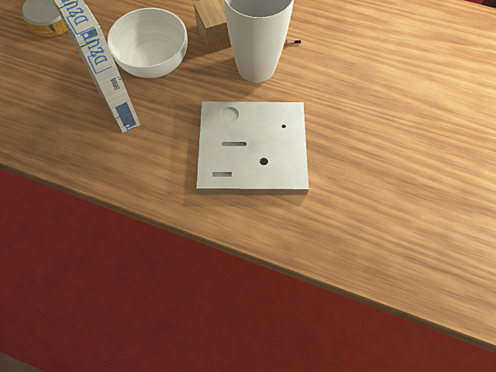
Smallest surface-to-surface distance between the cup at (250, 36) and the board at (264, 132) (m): 0.049
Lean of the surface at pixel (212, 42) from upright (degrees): 0
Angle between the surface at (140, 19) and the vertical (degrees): 12
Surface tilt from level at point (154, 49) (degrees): 0
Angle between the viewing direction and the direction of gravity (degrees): 25
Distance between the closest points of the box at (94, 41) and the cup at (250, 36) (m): 0.173
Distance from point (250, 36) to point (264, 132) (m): 0.142
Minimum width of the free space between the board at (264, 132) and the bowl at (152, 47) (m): 0.074
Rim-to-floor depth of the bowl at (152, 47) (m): 0.051
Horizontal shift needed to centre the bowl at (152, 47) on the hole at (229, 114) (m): 0.183
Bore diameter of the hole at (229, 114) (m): 0.030
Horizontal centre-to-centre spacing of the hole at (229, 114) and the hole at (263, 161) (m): 0.100
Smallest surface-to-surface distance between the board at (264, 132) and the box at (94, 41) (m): 0.099
